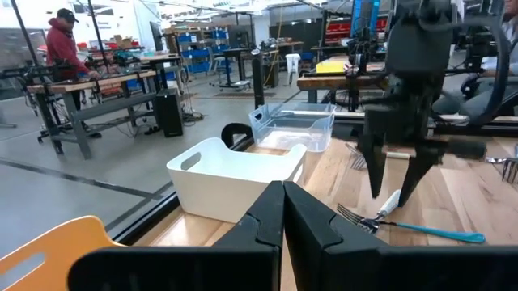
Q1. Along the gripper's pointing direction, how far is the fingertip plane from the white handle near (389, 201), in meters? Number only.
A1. 0.252

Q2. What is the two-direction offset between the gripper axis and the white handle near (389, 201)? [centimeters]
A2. right: 18.7, down: 15.9

